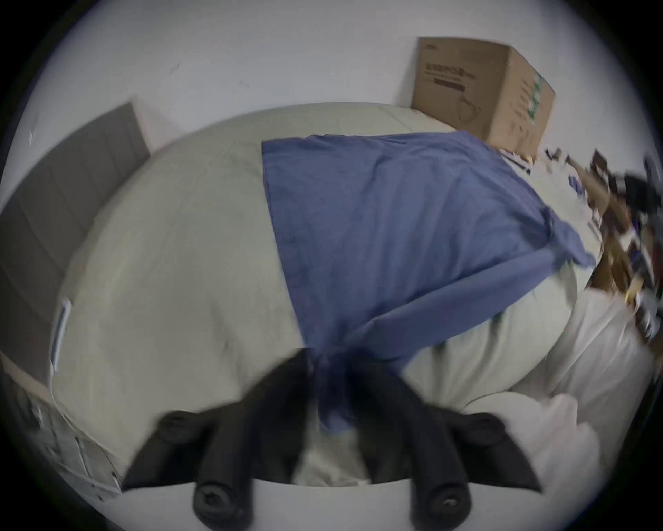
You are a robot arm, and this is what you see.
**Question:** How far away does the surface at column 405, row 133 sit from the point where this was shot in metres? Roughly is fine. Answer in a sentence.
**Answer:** The picture puts the surface at column 405, row 133 at a depth of 0.39 m.

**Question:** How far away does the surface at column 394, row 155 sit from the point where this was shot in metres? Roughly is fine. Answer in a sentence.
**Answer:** The picture puts the surface at column 394, row 155 at a depth of 0.30 m.

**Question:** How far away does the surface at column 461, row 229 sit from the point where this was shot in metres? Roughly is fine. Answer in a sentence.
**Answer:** The picture puts the surface at column 461, row 229 at a depth of 0.20 m.

